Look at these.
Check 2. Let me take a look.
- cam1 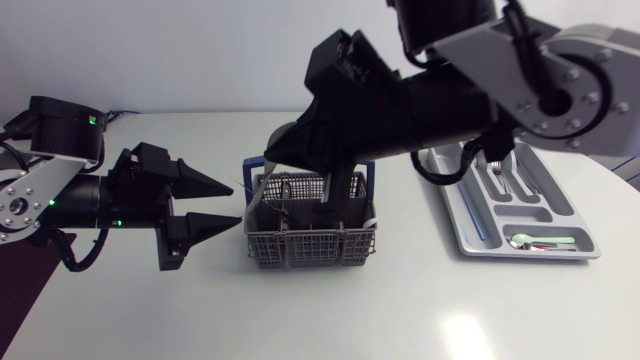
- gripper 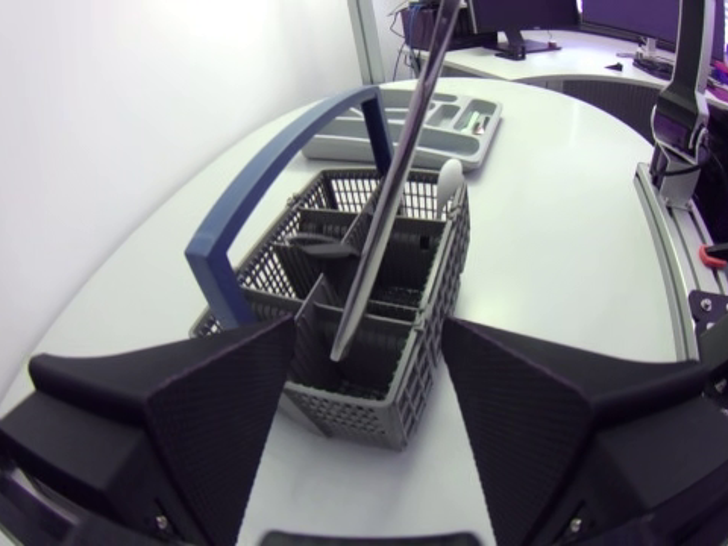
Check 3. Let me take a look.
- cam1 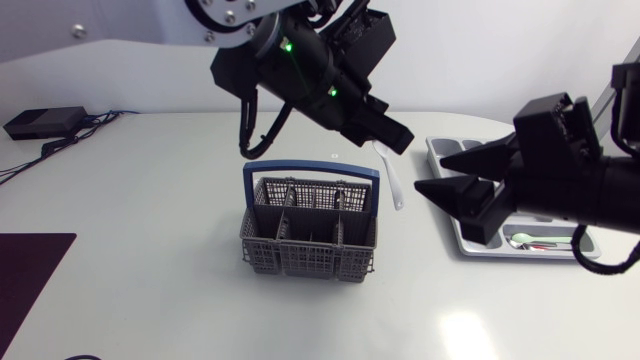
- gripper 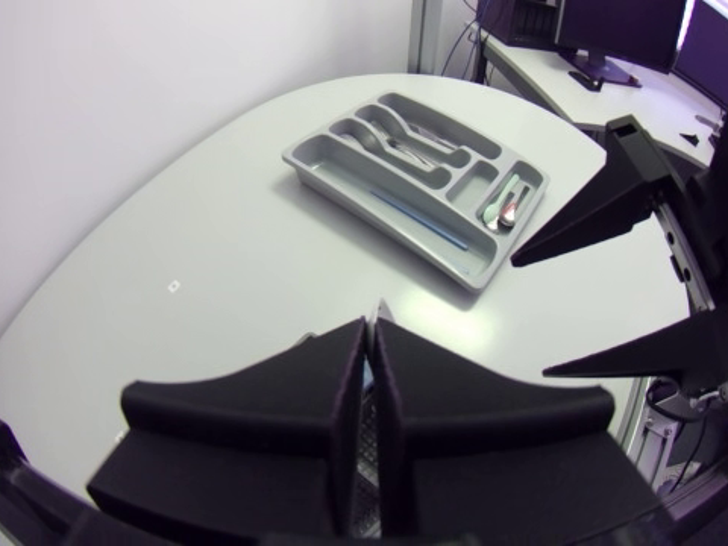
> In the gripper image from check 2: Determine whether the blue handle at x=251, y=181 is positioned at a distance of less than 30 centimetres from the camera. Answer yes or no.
Yes.
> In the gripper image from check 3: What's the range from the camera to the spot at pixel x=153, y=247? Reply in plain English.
Measured from the camera, the spot at pixel x=153, y=247 is 48.1 centimetres away.
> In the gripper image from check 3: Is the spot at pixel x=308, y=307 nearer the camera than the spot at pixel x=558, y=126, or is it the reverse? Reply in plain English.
Comparing how far the spot at pixel x=308, y=307 and the spot at pixel x=558, y=126 are from the camera, the nearer is the spot at pixel x=308, y=307.
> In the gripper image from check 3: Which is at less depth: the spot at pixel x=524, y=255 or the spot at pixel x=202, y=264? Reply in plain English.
Looking at the spot at pixel x=524, y=255 and the spot at pixel x=202, y=264, what sits nearer the lens is the spot at pixel x=524, y=255.
